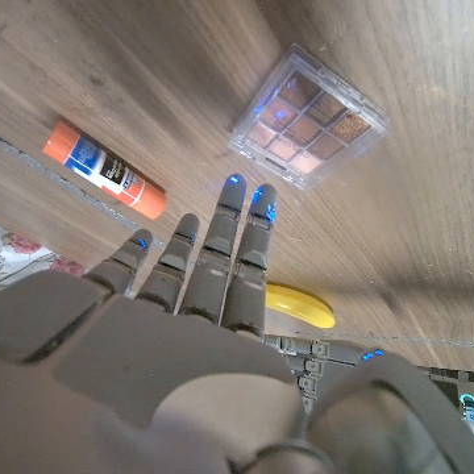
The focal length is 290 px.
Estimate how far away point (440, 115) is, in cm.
16.4
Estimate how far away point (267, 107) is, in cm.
17.8
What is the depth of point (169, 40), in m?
0.16
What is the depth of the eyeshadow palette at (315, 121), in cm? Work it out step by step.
True span ≈ 7.0 cm
Opposite edges: (278, 174), (343, 82)
Apparent span = sqrt((343 - 278)^2 + (174 - 82)^2) = 113 px
Depth = focal length * true span / apparent span = 290 * 7.0 / 113 = 18.0 cm
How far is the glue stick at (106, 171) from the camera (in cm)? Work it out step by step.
True span ≈ 2.9 cm
Opposite edges: (97, 186), (116, 156)
Apparent span = sqrt((116 - 97)^2 + (186 - 156)^2) = 36 px
Depth = focal length * true span / apparent span = 290 * 2.9 / 36 = 23.4 cm
